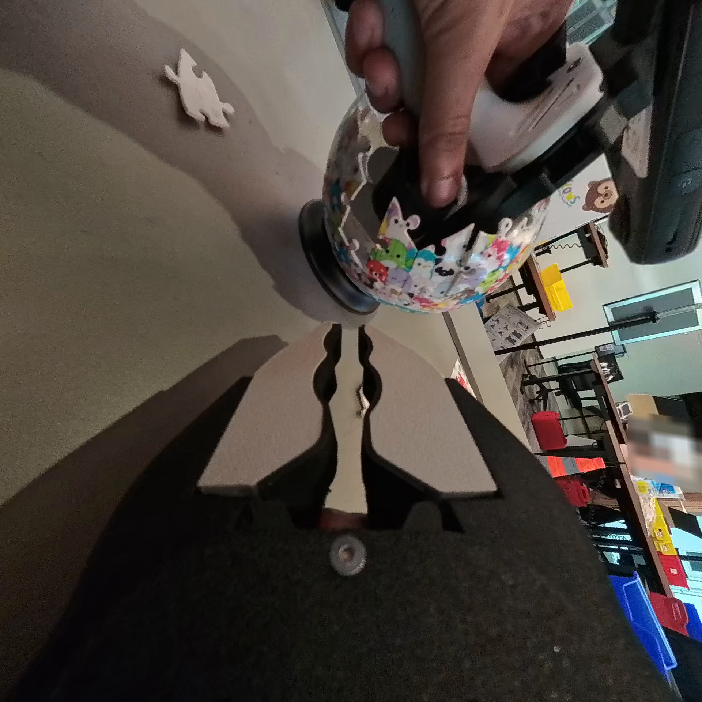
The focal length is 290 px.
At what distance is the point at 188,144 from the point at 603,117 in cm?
17.3

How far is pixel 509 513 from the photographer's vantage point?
0.194 ft

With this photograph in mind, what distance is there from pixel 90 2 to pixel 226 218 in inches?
3.78

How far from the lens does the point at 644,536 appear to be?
1985 mm

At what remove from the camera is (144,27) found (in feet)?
0.464

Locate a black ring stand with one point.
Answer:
(327, 262)

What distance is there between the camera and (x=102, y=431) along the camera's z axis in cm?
9.0

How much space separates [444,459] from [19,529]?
106mm

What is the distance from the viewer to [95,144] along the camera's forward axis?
111 millimetres

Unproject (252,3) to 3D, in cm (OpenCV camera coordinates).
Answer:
(-7.4, -26.1, 22.1)

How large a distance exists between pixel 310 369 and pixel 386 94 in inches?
4.45

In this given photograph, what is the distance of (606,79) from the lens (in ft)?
0.345

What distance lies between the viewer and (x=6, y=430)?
0.076 m

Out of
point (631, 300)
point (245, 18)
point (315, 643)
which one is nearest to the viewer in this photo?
point (315, 643)

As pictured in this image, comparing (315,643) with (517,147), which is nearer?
(315,643)

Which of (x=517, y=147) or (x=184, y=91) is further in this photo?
(x=184, y=91)

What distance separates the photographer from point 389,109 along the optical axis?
0.123 meters

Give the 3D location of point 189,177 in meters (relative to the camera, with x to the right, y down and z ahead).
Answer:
(-0.076, -0.081, 0.138)
